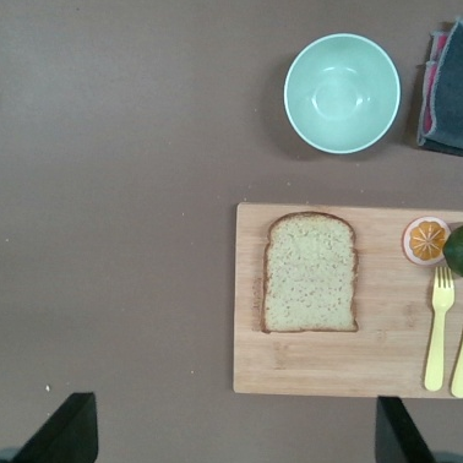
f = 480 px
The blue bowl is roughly 11.9 centimetres across.
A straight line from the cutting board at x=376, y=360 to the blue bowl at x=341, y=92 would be 32.3 centimetres long.
